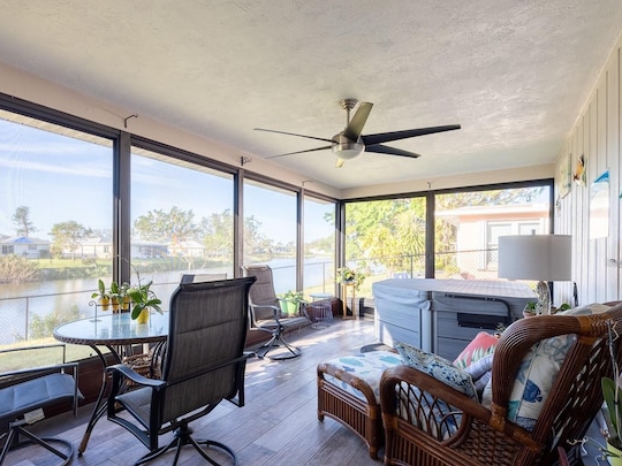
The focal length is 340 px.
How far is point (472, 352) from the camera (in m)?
2.143
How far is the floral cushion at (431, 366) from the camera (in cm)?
163.9
